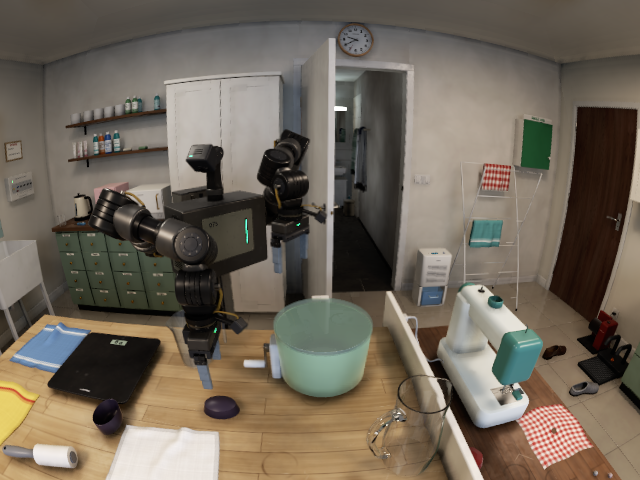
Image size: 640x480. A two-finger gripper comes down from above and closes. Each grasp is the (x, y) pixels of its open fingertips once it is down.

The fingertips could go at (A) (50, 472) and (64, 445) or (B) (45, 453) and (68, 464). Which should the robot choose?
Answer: A

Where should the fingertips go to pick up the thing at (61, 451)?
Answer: [[67, 474], [73, 444]]

